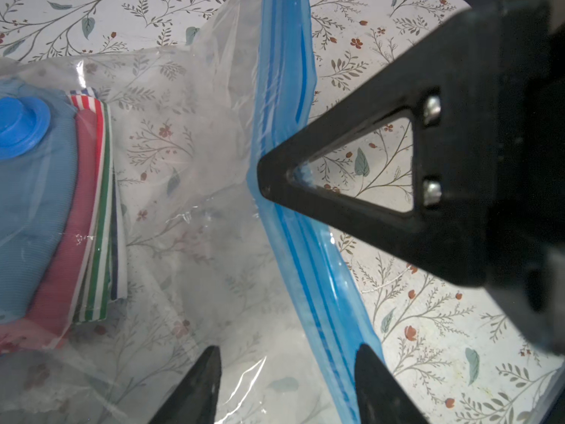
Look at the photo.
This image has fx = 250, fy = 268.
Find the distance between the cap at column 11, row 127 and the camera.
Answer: Along the camera's viewing axis, the cap at column 11, row 127 is 18.2 centimetres out.
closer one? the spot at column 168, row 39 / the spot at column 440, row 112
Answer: Of the spot at column 168, row 39 and the spot at column 440, row 112, the one in front from the camera's view is the spot at column 440, row 112.
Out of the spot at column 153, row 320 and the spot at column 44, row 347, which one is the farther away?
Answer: When the spot at column 153, row 320 and the spot at column 44, row 347 are compared by camera distance, the farther is the spot at column 153, row 320.
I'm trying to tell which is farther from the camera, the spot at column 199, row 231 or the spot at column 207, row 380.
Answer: When the spot at column 199, row 231 and the spot at column 207, row 380 are compared by camera distance, the farther is the spot at column 199, row 231.
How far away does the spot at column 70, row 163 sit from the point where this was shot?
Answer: In camera coordinates, the spot at column 70, row 163 has a depth of 19.7 centimetres.
